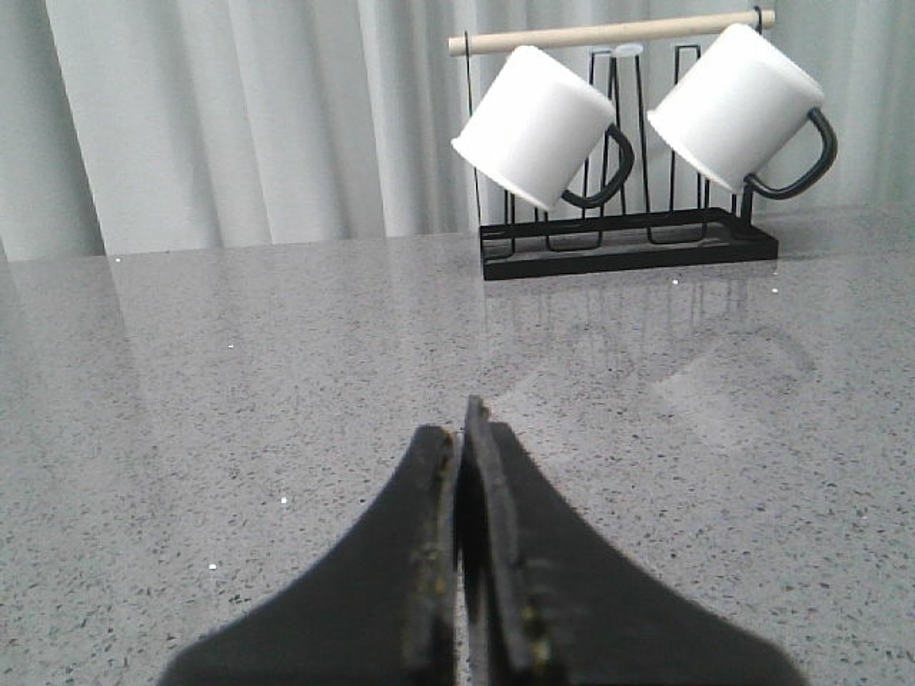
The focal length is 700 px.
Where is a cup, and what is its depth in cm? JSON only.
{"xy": [538, 122], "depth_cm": 48.2}
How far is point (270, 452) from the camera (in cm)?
32.9
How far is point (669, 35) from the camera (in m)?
0.544
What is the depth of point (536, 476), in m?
0.098
